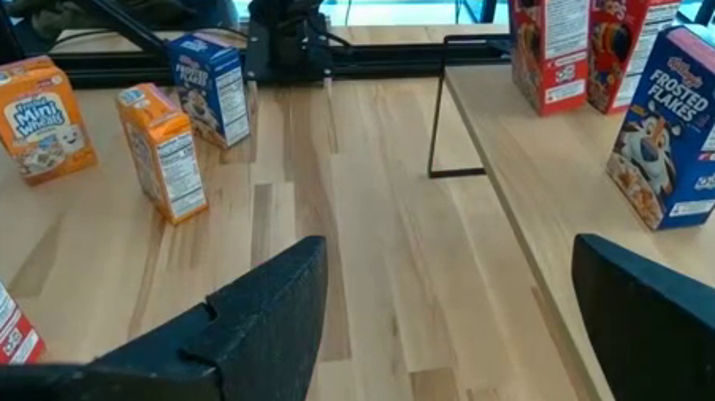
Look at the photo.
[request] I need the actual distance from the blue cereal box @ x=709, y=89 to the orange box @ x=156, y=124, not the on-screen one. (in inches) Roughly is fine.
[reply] 17 inches.
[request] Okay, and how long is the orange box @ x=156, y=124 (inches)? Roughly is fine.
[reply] 6 inches.
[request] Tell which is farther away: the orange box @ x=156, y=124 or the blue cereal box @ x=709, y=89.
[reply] The orange box.
